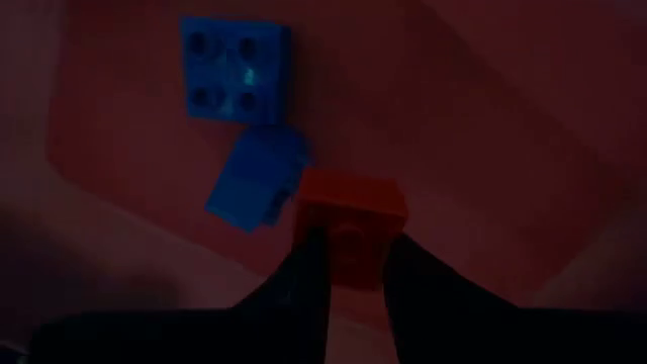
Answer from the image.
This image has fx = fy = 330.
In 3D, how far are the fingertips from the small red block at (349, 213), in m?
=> 0.02 m.
